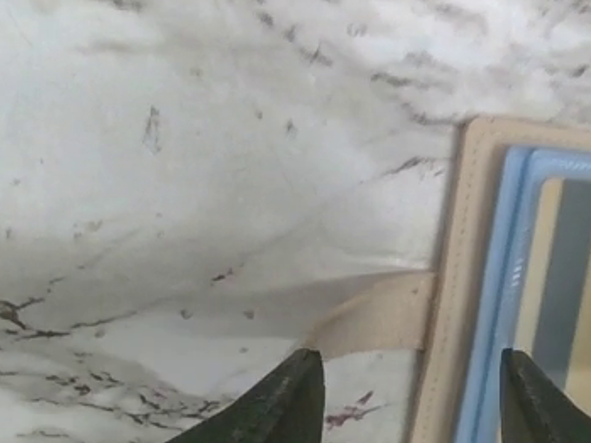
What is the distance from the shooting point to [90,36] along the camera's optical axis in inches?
6.42

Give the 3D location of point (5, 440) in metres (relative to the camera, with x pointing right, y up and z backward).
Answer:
(-0.066, -0.051, -0.182)

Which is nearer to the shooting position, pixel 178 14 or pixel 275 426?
pixel 275 426

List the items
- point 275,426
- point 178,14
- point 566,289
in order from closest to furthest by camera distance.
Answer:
point 275,426
point 178,14
point 566,289

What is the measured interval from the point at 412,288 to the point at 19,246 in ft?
0.297

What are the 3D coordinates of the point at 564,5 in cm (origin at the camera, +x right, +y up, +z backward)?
(6.6, 5.4, -17.6)

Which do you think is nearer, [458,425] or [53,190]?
[53,190]

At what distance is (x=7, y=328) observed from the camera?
0.577 ft

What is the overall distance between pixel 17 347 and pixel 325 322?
0.070 metres

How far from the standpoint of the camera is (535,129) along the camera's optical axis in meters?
0.182

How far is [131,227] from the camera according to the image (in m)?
0.174

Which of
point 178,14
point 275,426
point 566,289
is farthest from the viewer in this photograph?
point 566,289

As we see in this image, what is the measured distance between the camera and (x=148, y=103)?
168 mm

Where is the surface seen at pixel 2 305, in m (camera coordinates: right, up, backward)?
(-0.062, -0.019, -0.174)

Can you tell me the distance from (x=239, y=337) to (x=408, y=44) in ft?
0.267

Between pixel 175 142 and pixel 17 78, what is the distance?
0.105 feet

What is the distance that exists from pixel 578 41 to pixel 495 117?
0.029 meters

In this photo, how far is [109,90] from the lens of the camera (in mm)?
166

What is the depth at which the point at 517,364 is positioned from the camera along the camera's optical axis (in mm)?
125

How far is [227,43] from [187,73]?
11 millimetres

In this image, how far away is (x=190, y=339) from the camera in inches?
7.21

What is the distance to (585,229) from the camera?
18.3cm
